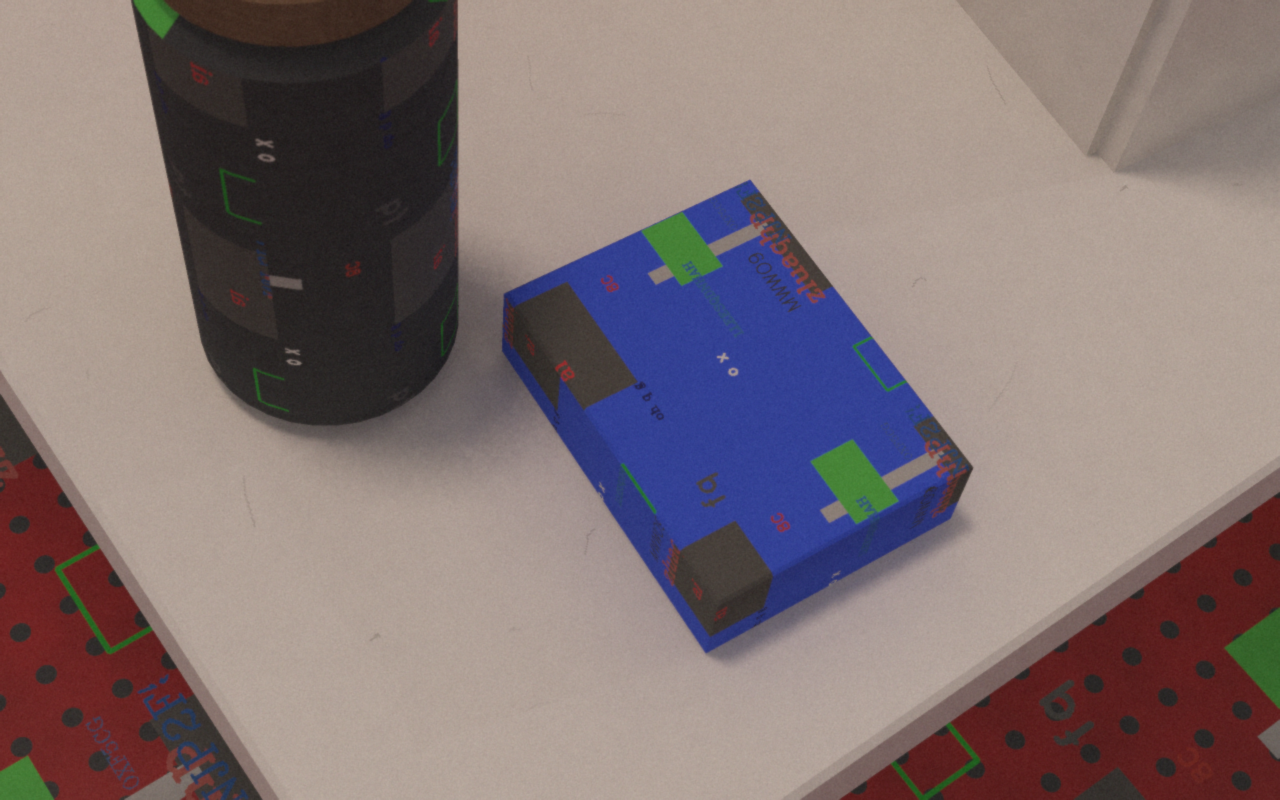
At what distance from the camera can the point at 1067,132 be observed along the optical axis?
0.539 m

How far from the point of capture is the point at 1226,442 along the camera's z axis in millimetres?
493

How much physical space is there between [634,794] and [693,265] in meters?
0.124

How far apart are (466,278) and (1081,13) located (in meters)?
0.169

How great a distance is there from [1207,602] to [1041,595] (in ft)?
2.478

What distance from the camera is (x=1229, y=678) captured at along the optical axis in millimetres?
1157

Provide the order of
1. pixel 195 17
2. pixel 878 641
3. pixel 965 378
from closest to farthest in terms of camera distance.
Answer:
pixel 195 17 → pixel 878 641 → pixel 965 378

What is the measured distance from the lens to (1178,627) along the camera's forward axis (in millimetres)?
1171

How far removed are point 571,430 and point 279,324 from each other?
0.074 metres

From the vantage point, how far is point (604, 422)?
452 millimetres

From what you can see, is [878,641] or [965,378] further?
[965,378]

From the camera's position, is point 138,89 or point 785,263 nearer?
point 785,263

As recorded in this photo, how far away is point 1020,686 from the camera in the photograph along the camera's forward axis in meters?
1.144

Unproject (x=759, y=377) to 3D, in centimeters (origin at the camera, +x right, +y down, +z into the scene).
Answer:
(2.7, -0.5, 46.1)

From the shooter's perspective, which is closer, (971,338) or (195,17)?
(195,17)

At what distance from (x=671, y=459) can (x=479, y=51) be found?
0.148 metres

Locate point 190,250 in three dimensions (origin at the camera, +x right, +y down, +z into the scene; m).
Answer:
(-0.096, -0.032, 0.432)

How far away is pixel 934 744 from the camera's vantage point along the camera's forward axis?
3.683 ft

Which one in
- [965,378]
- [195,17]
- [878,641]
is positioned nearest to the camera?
[195,17]

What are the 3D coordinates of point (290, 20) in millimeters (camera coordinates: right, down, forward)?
(-61, -66, 353)

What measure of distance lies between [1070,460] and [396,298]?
0.169m

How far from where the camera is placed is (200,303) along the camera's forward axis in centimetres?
45.1

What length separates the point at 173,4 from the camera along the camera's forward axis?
0.360 metres
